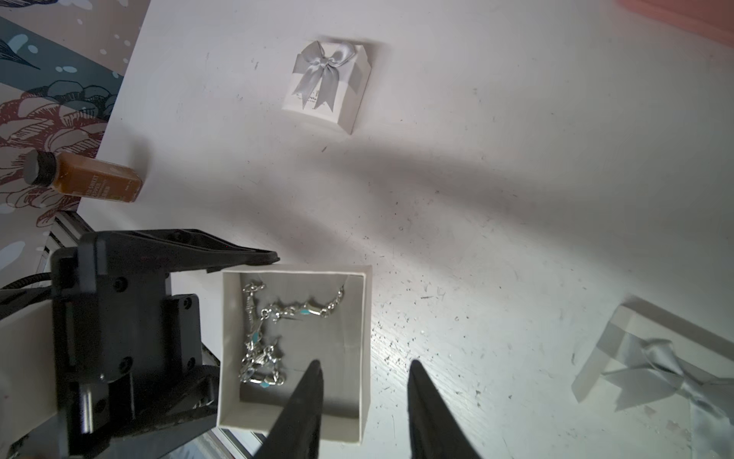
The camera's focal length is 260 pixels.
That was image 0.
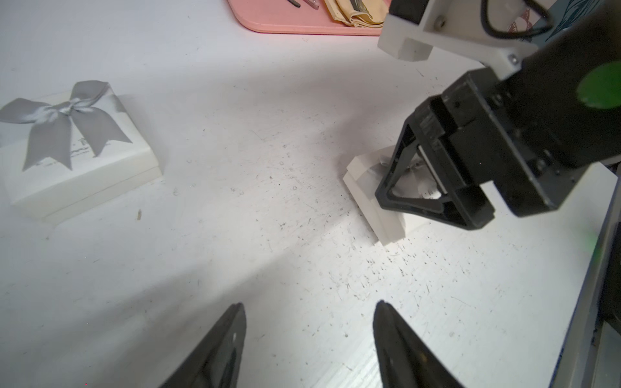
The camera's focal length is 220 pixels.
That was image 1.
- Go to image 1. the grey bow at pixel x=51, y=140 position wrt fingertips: Left 0.16 meters, up 0.05 meters, forward 0.07 meters
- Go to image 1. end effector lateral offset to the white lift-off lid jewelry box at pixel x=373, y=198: Right 0.06 meters
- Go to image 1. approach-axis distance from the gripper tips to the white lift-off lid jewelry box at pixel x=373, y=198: 0.10 meters
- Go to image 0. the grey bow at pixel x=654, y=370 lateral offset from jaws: Right 0.19 meters
